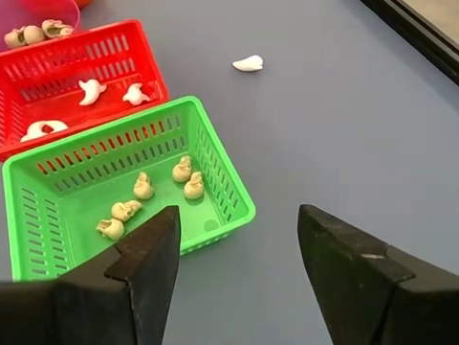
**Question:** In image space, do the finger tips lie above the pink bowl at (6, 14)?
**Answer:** no

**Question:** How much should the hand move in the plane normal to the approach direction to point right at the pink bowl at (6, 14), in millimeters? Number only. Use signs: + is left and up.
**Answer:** +242, +102

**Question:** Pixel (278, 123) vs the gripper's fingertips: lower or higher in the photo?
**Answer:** higher

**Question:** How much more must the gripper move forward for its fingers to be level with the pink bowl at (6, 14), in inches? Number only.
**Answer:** 11.3

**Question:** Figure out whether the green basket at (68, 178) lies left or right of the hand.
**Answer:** left

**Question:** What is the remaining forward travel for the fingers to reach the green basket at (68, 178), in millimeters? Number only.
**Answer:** 138

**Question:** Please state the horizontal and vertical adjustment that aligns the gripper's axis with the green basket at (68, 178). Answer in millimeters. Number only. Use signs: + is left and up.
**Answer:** +128, -36

